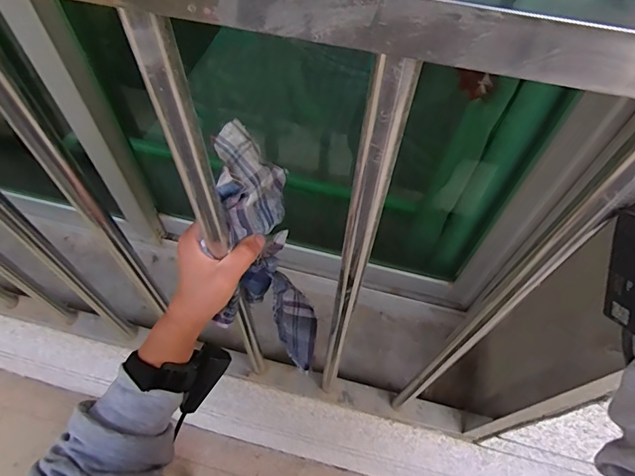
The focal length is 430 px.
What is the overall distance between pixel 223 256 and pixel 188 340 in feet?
0.31

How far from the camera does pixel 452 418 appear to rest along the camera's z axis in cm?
71.0

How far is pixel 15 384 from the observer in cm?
158.3

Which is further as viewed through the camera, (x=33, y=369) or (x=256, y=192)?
(x=33, y=369)

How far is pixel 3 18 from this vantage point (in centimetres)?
44.7

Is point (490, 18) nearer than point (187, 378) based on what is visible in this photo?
Yes

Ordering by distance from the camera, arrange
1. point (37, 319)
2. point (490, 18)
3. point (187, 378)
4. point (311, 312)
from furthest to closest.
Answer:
point (37, 319) > point (311, 312) > point (187, 378) > point (490, 18)

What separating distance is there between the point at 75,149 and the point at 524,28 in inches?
26.72

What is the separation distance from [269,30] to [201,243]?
0.800 feet

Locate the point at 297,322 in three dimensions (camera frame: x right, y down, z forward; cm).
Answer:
(-2.5, 10.6, 54.0)

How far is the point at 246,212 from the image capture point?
374 millimetres

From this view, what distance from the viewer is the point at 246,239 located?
1.309ft

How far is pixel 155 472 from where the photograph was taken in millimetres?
398

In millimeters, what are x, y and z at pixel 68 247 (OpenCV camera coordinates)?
(-515, 19, 887)

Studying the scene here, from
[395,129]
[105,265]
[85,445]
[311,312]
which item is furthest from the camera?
[105,265]

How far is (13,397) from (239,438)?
83.7 centimetres

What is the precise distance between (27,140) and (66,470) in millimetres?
269

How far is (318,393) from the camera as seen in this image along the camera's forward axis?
729 mm

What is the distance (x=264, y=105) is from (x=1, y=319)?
1.27 metres

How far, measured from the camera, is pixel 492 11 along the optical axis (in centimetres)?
14.7

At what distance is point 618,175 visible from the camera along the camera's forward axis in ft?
0.69

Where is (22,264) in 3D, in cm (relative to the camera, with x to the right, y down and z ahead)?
(-59.0, 5.2, 85.7)

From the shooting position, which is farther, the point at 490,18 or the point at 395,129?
the point at 395,129
